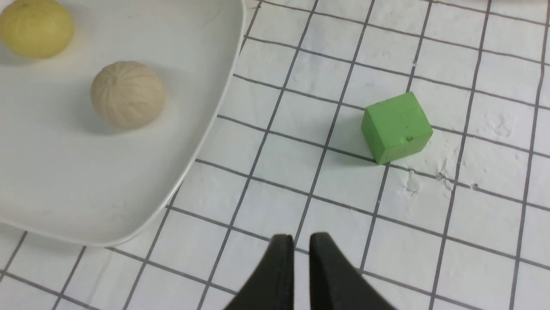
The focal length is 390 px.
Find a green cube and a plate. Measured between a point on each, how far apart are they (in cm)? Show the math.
Green cube: at (396, 127), depth ≈ 26.3 cm
Plate: at (92, 175), depth ≈ 29.1 cm
Difference across the image ≈ 22.0 cm
Depth difference = 29.1 - 26.3 = 2.8 cm
Total distance = sqrt(difference across the image^2 + depth difference^2) = sqrt(22.0^2 + 2.8^2) = 22.2 cm
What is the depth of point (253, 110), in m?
0.317
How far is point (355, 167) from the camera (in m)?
0.293
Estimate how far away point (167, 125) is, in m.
0.303
